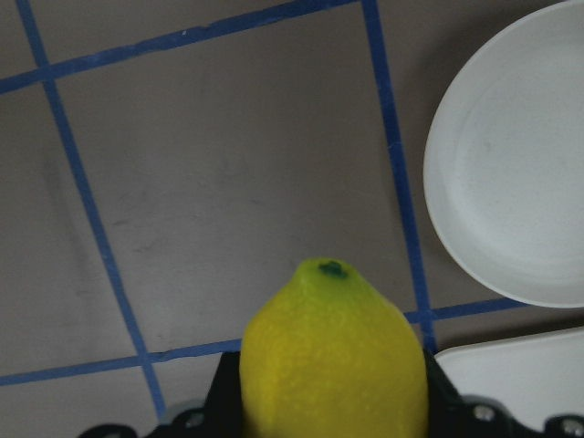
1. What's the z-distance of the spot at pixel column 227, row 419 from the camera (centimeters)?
11.6 cm, roughly.
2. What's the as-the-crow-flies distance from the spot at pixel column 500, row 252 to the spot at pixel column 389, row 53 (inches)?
Somewhere around 6.3 in.
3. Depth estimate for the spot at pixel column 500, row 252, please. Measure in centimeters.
Maybe 30.5 cm.
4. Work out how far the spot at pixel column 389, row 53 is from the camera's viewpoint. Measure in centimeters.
Maybe 28.4 cm.
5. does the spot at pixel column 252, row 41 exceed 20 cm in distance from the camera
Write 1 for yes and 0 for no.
1
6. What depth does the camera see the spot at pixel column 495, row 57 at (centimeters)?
26.6 cm, roughly.
